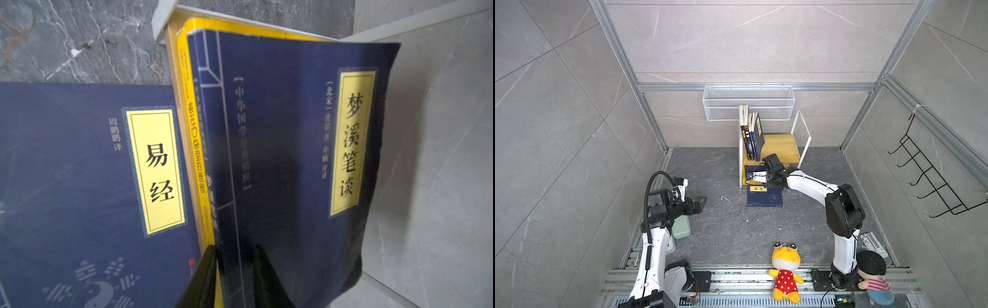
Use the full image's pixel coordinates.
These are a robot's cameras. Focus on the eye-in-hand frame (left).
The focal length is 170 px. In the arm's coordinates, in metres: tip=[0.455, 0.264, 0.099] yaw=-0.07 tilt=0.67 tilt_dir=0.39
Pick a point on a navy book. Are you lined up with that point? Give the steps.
Navy book: at (293, 159)
Spot straight below the gripper: (233, 253)
Gap right in the image ≈ 0.034 m
Gap up in the image ≈ 0.046 m
Image right, in the arm's axes = (cos(yaw), sin(yaw)) = (cos(-0.07), sin(-0.07)) = (0.998, -0.070)
Image up, in the arm's axes = (-sin(yaw), cos(yaw)) = (0.070, 0.998)
Move = gap right × image right + gap up × image up = 0.034 × (0.998, -0.070) + 0.046 × (0.070, 0.998) = (0.037, 0.044) m
Target = tip + move = (0.455, 0.264) + (0.037, 0.044) = (0.492, 0.308) m
Length of the move = √(0.037² + 0.044²) = 0.057 m
Lined up (within 0.02 m)? 0.057 ≥ 0.02, so no
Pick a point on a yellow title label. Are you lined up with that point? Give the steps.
Yellow title label: at (352, 141)
Spot straight below the gripper: (233, 253)
Gap right in the image ≈ 0.083 m
Gap up in the image ≈ 0.054 m
Image right, in the arm's axes = (cos(yaw), sin(yaw)) = (cos(-0.07), sin(-0.07)) = (0.998, -0.070)
Image up, in the arm's axes = (-sin(yaw), cos(yaw)) = (0.070, 0.998)
Move = gap right × image right + gap up × image up = 0.083 × (0.998, -0.070) + 0.054 × (0.070, 0.998) = (0.087, 0.048) m
Target = tip + move = (0.455, 0.264) + (0.087, 0.048) = (0.542, 0.312) m
Length of the move = √(0.087² + 0.048²) = 0.099 m
Lined up (within 0.02 m)? 0.099 ≥ 0.02, so no
